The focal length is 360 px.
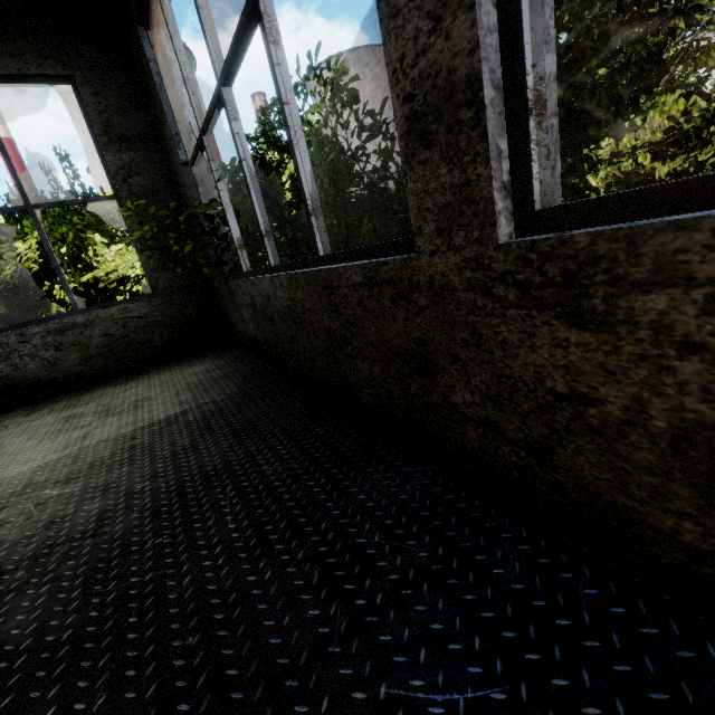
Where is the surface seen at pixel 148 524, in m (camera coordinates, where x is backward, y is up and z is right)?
(-1.65, -0.77, -0.97)

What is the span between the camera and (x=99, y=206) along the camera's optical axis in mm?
9961

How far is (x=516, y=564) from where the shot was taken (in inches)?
42.3

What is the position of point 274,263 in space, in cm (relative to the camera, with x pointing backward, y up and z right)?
(-284, 75, -66)

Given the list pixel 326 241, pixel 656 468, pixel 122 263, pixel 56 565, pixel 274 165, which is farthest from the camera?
pixel 274 165

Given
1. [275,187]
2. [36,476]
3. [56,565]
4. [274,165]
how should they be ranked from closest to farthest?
[56,565]
[36,476]
[275,187]
[274,165]

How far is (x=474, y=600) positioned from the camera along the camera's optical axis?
1000 millimetres

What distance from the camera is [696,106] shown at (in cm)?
518

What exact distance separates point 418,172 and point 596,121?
326 centimetres

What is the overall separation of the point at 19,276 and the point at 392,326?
10142 millimetres

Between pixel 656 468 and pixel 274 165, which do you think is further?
pixel 274 165

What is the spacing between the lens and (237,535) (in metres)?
1.45

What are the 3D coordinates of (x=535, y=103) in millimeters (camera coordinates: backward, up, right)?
(-870, 619, 434)

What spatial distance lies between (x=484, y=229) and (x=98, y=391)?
490 centimetres

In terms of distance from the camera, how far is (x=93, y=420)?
331 centimetres

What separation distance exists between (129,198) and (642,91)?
594 centimetres

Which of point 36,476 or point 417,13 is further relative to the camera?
point 36,476

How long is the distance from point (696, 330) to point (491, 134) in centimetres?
63

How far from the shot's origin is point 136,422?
2.99 meters

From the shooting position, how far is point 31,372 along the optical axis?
4414 millimetres

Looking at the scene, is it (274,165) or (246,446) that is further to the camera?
(274,165)

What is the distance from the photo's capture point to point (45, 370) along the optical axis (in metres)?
4.48

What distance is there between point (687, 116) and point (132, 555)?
6.68 meters
